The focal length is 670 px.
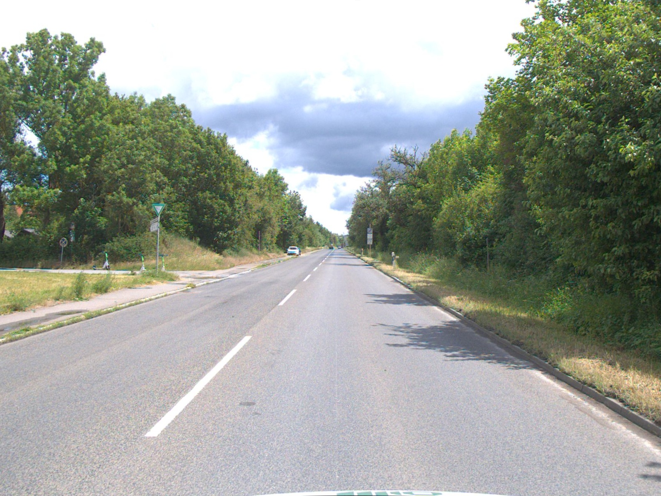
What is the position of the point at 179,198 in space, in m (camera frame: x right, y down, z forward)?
(-12.13, -3.79, 54.06)

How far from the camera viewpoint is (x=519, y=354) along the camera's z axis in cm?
971

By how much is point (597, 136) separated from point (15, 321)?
12.8 m

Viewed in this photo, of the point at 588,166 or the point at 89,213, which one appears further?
the point at 89,213

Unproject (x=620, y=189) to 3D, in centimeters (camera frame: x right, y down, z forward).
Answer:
(457, -88, 1035)

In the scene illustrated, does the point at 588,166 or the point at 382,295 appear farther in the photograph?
the point at 382,295

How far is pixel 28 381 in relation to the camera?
803 cm

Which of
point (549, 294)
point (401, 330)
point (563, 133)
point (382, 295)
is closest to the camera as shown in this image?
point (563, 133)

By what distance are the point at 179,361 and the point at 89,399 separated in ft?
6.48

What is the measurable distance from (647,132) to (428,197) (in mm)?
42563

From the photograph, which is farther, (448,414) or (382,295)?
(382,295)

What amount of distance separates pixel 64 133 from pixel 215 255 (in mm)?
13022

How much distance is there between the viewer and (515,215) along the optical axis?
23.2 m

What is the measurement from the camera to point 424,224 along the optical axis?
51.2 meters

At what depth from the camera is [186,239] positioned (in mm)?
50743

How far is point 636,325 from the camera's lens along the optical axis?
36.3 ft

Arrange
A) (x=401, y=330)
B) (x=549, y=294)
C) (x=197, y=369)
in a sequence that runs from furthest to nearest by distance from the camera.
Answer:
(x=549, y=294), (x=401, y=330), (x=197, y=369)

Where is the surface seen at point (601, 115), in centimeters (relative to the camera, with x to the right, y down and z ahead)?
(428, -199, 1036)

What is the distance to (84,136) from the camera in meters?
47.5

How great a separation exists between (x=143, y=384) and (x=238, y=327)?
5109mm

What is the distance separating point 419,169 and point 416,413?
49.5m

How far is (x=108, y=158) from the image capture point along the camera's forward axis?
148ft

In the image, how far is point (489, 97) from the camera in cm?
2154
